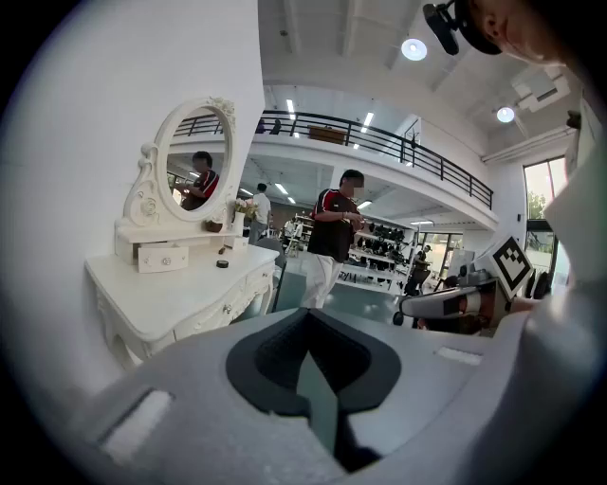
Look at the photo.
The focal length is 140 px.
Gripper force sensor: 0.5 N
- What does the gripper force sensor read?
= The gripper force sensor reads 0.5 N.
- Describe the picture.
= A wide-angle view shows an ornate white dressing table beside a wall, with people and shelves in a large room behind it.
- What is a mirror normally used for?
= Seeing your own reflection
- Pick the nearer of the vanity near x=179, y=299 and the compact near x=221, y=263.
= vanity
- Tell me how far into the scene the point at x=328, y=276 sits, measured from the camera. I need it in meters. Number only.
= 1.32
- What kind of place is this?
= It is a large, bright indoor space with a railed upper level.
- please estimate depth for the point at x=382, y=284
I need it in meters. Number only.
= 3.58
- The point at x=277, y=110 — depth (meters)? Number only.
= 2.96
